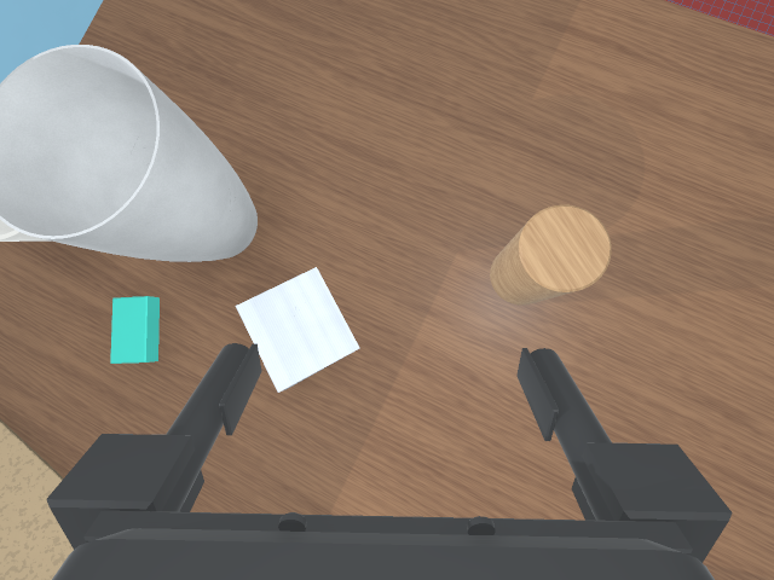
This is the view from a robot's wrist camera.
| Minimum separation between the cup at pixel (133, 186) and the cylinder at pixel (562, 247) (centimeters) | 15.6 centimetres |
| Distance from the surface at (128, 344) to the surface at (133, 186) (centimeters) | 11.0 centimetres |
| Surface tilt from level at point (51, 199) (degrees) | 88 deg |
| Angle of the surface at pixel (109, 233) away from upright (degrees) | 0 deg |
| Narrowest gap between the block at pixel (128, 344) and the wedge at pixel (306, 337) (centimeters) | 6.6 centimetres |
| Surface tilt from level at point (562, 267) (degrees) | 0 deg |
